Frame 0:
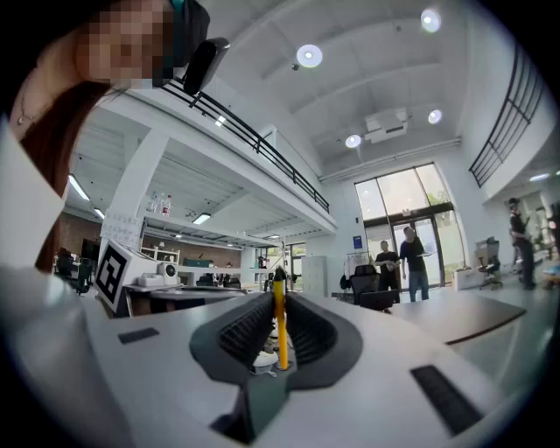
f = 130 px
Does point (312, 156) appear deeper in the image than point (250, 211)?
Yes
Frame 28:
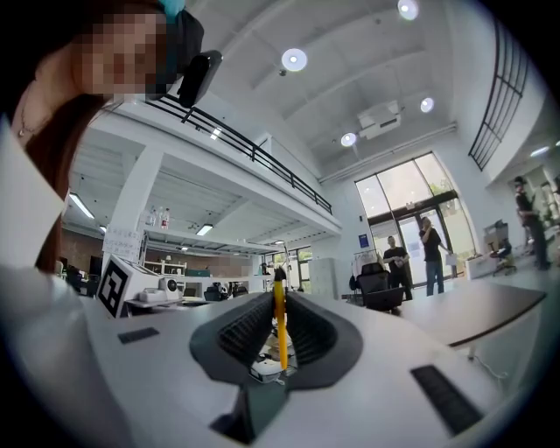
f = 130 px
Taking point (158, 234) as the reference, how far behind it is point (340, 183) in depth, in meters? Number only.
4.36
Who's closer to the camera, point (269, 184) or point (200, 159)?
point (200, 159)
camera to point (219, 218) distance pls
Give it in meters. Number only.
2.99
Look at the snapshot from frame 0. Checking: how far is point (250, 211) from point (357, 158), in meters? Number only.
5.03
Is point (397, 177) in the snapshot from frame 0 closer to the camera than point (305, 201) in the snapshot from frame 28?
No
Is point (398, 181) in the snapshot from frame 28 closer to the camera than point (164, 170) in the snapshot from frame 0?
No
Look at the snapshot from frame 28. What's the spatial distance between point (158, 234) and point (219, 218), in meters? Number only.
1.99
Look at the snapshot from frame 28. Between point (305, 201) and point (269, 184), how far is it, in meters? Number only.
1.09
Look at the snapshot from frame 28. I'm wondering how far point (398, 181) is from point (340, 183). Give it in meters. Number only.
2.38
